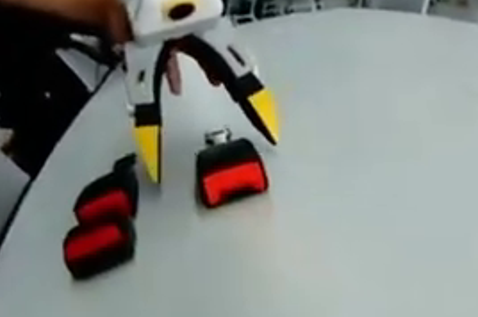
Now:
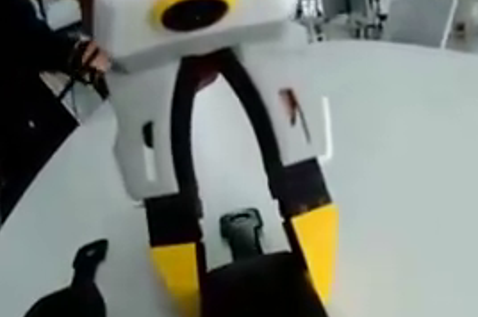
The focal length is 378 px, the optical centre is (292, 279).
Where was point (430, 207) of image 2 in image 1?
[354, 121]
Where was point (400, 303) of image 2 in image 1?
[316, 167]
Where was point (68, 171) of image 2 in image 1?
[94, 124]
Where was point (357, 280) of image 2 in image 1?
[293, 158]
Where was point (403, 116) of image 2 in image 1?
[359, 69]
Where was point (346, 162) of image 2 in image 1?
[304, 100]
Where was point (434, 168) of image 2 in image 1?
[367, 100]
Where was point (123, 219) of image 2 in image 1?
hidden
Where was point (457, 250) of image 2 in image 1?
[363, 142]
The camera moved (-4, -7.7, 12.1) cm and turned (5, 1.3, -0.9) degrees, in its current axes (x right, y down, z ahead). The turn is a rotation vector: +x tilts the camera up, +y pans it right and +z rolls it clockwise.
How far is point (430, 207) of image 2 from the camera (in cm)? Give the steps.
In image 1: (354, 121)
Lens distortion: too large to triangulate
Estimated depth ≈ 25.0 cm
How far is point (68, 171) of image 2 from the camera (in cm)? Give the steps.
In image 1: (94, 124)
Lens distortion: too large to triangulate
Estimated depth ≈ 45.3 cm
